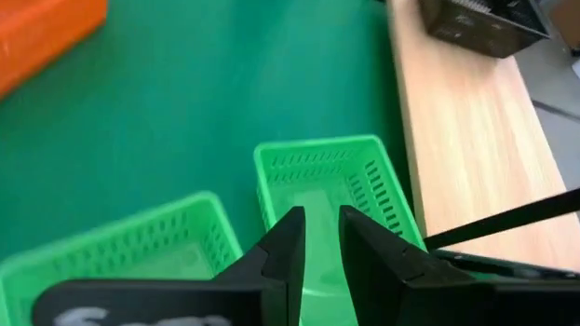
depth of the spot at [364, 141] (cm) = 25.3
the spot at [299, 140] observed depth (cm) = 30.2
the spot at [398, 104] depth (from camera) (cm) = 37.3
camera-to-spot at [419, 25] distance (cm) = 38.2
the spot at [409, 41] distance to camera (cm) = 36.1
